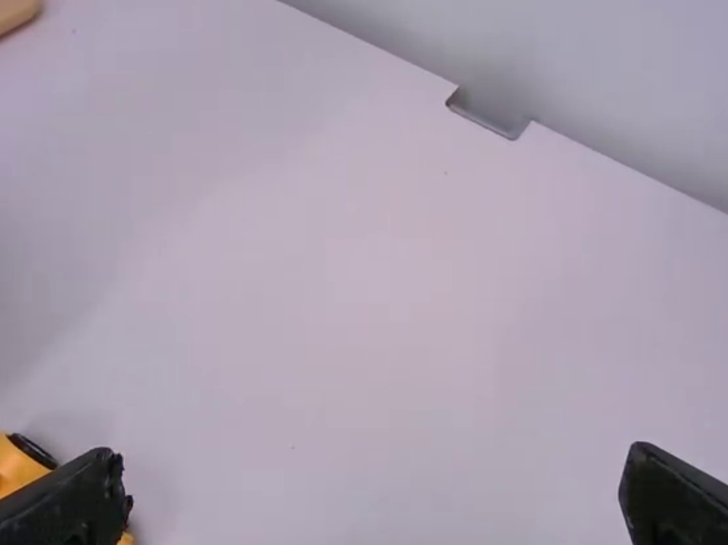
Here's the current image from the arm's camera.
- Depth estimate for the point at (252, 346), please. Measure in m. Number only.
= 0.296
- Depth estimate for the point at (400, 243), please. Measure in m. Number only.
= 0.340
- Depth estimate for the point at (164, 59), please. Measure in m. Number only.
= 0.425
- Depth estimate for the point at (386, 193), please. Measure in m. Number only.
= 0.362
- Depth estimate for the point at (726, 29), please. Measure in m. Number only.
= 0.315
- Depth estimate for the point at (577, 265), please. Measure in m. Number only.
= 0.337
